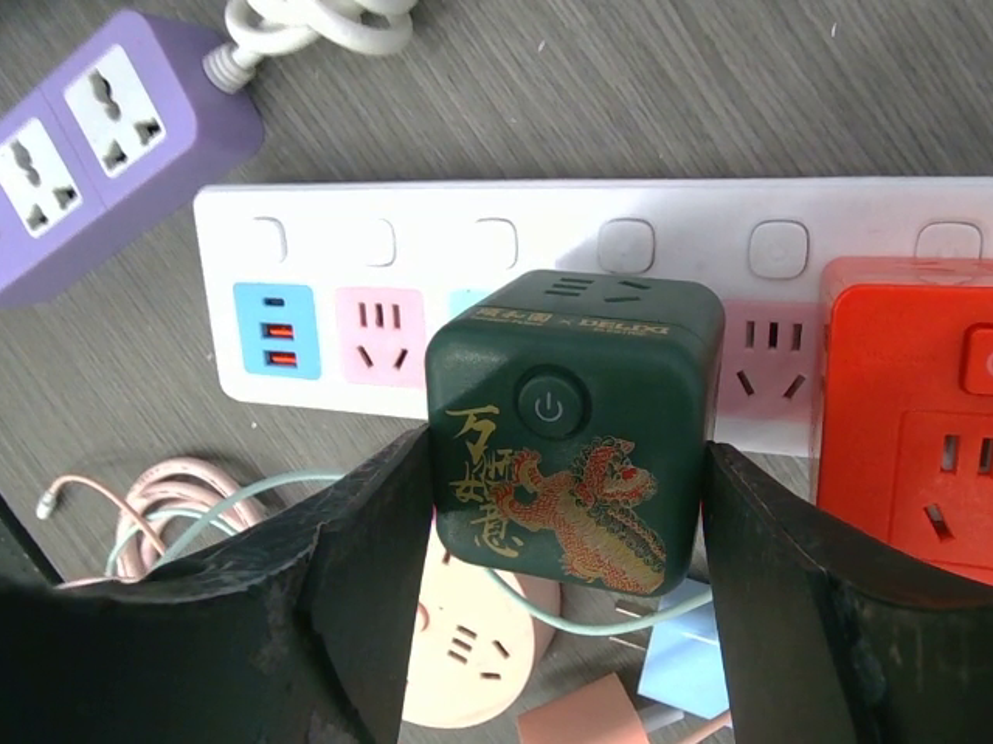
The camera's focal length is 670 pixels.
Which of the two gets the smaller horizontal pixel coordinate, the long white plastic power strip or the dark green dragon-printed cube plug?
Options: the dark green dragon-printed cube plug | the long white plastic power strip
the dark green dragon-printed cube plug
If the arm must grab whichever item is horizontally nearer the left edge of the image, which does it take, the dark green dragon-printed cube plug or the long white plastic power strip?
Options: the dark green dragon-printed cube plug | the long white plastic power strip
the dark green dragon-printed cube plug
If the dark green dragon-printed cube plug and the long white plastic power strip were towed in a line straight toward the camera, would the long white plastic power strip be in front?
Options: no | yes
no
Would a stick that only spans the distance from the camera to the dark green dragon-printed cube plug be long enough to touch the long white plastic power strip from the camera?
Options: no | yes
no
